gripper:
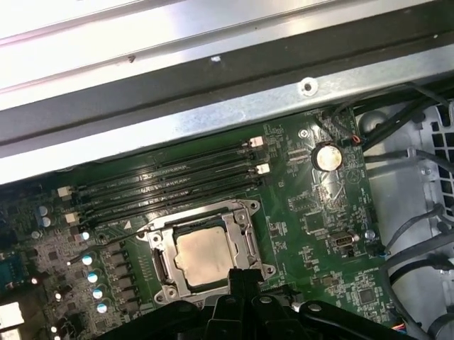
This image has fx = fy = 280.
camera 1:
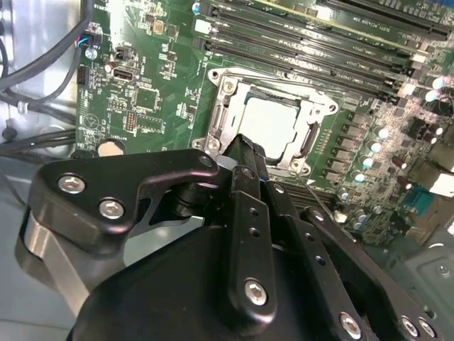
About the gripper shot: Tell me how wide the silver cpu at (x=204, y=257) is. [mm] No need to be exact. 45 mm
